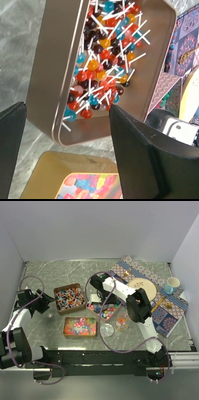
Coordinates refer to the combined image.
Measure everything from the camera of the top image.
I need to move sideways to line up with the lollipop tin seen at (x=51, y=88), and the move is 2 cm to the left.
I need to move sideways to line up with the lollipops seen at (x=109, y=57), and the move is 5 cm to the right.
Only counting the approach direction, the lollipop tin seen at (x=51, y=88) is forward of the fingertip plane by 4 cm.
